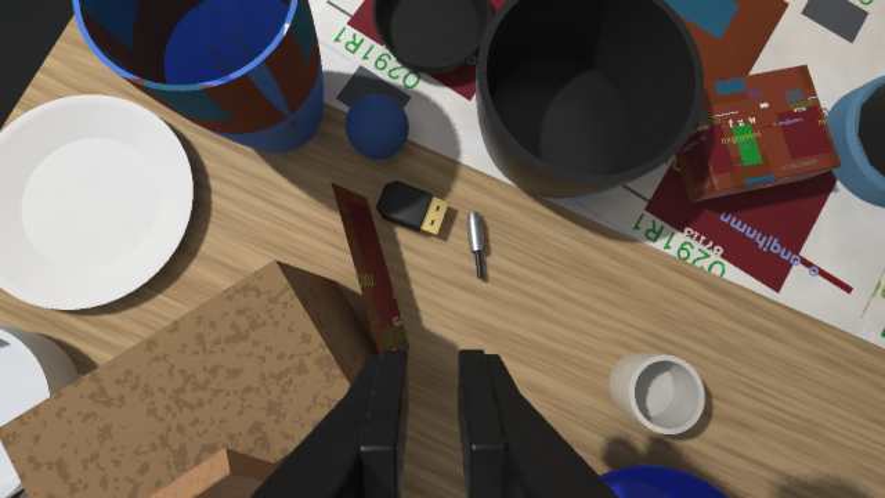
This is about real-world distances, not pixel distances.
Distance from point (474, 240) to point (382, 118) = 9 cm
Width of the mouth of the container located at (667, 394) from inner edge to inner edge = 4 cm
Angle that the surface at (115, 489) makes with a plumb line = 90°
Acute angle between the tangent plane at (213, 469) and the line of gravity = 58°
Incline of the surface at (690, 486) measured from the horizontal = 63°
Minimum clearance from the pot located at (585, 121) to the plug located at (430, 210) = 4 cm
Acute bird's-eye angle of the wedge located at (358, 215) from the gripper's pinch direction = 73°
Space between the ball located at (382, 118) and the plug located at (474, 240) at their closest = 6 cm
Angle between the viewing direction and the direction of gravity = 8°
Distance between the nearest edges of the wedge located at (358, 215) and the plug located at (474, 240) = 5 cm
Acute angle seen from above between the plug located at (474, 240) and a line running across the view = 84°
